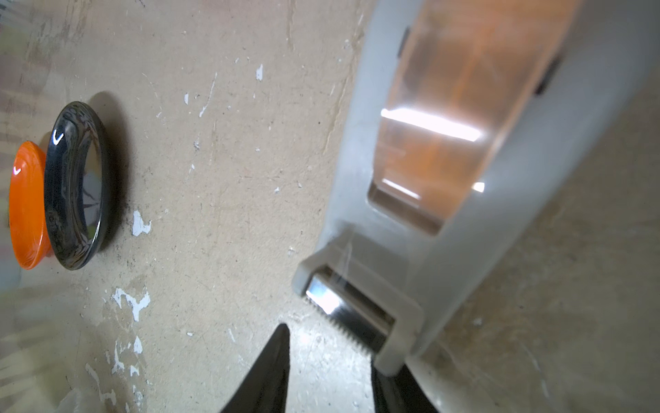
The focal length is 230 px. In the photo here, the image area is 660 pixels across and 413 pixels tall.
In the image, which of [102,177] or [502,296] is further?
[102,177]

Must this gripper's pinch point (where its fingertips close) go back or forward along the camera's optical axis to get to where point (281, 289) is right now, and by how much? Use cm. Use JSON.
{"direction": "forward", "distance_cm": 3.4}

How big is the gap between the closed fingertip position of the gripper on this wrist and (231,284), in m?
0.082

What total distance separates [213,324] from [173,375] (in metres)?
0.065

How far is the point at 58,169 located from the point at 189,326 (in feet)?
0.772

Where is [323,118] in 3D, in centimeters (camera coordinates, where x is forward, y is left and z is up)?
(11.7, 0.2, 4.1)

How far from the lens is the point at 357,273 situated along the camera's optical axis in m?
0.074

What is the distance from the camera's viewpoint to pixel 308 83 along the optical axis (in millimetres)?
121

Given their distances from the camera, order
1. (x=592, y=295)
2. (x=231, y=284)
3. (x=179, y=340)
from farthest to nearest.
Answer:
(x=179, y=340) > (x=231, y=284) > (x=592, y=295)

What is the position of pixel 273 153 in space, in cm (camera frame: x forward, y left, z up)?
(13.2, 3.1, 2.8)

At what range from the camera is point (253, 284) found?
5.47 inches

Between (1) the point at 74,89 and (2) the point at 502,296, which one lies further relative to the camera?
(1) the point at 74,89

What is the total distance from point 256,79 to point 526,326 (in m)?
0.167

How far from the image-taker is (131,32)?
21.1cm

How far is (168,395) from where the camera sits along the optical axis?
0.585ft

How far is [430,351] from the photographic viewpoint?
9.4 cm

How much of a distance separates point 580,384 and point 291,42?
0.178m

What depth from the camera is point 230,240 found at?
0.148 m

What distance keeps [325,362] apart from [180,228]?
135 mm

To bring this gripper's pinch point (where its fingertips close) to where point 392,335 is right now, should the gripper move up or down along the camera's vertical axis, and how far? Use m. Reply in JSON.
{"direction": "up", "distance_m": 0.020}

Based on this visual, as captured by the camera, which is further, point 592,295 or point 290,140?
point 290,140

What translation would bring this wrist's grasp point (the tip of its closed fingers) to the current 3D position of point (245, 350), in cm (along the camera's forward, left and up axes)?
(4.6, 5.1, -3.2)

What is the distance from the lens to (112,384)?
0.728 feet

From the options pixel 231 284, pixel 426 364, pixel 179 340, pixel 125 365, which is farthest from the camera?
pixel 125 365

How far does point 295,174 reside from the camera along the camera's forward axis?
4.91 inches

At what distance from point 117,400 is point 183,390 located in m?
0.111

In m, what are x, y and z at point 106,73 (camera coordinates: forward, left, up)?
(0.233, 0.223, 0.124)
